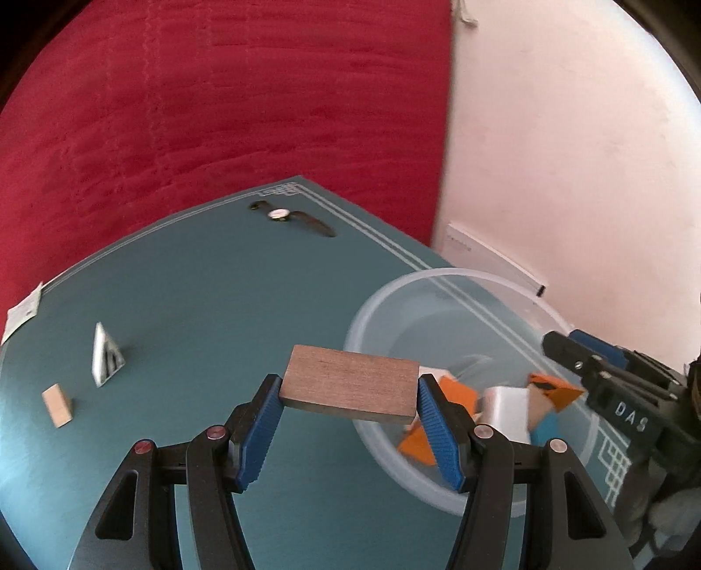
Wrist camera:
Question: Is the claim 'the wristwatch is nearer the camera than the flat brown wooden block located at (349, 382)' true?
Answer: no

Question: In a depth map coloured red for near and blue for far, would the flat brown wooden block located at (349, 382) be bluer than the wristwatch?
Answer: no

